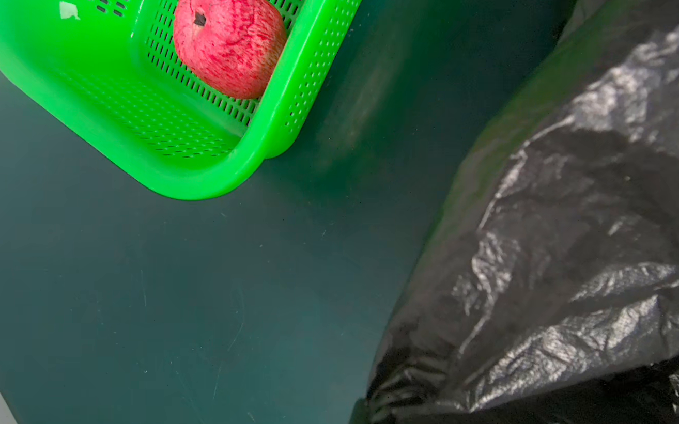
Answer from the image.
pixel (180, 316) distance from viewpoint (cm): 34.3
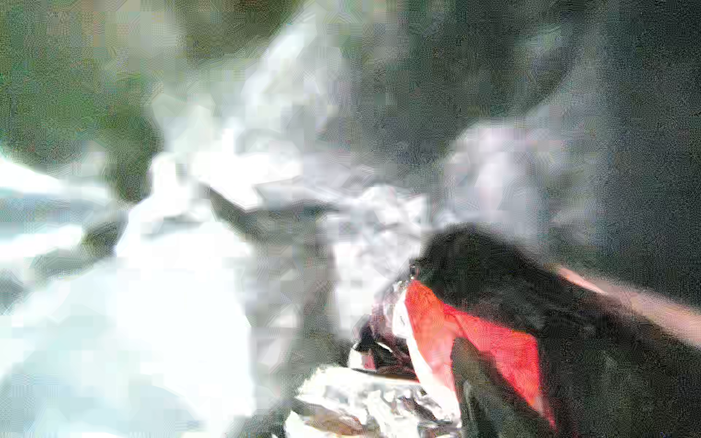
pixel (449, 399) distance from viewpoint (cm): 10.7
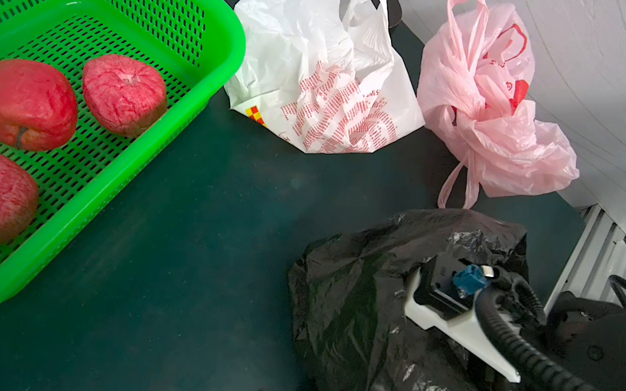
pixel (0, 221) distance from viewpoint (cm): 27.1
